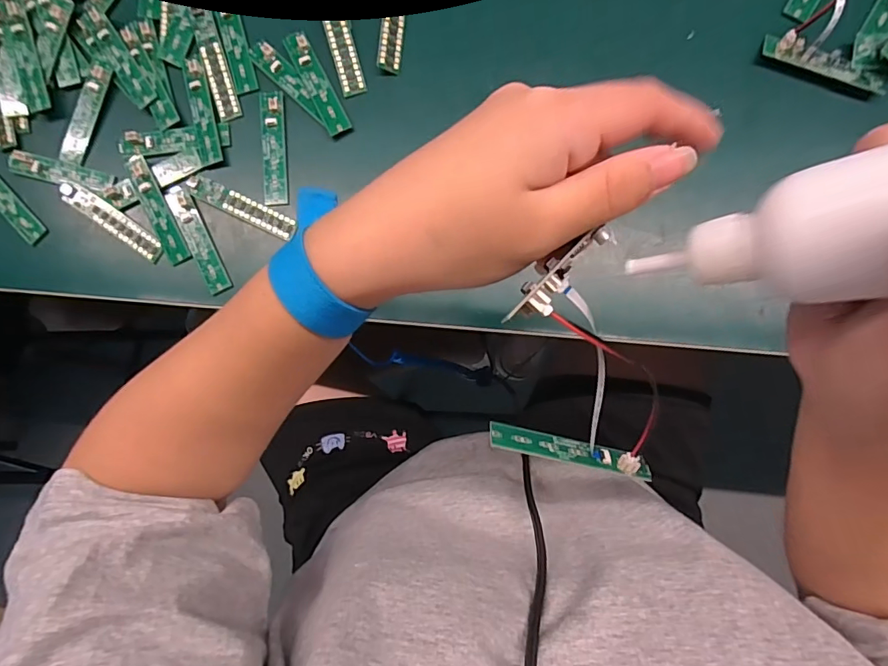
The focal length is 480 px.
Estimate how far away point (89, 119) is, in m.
0.36
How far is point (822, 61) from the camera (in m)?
0.32
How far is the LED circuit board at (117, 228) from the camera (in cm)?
35.9
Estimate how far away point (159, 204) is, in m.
0.35
